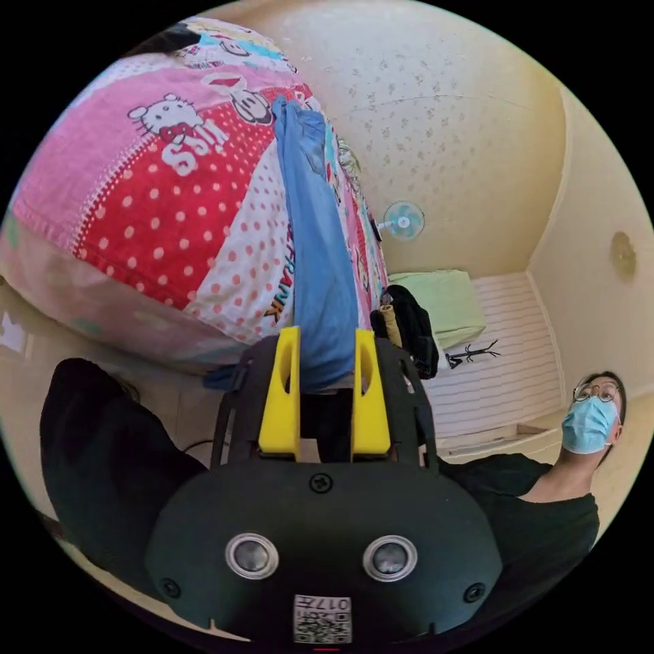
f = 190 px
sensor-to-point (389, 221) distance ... 1.40 m
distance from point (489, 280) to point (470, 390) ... 1.57 m
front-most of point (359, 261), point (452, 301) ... Point (359, 261)
